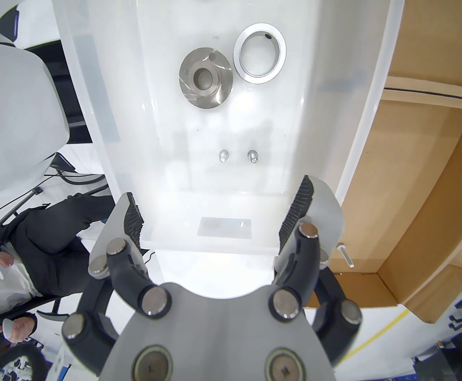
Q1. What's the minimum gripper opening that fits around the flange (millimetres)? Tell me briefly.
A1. About 54 millimetres.

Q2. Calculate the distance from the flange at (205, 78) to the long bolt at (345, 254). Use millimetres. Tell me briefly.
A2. It's about 327 millimetres.

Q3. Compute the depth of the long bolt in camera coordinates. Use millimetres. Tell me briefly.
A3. The depth is 272 millimetres.

